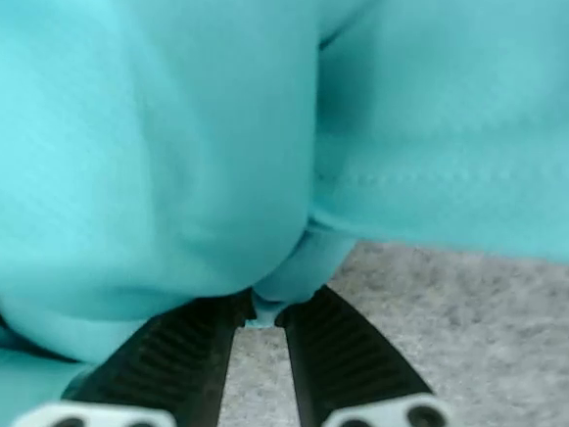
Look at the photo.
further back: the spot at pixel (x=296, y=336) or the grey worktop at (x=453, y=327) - the grey worktop at (x=453, y=327)
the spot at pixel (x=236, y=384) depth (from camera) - 173mm
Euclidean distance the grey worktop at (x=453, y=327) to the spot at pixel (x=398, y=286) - 25mm
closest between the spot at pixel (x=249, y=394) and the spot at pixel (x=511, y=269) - the spot at pixel (x=511, y=269)
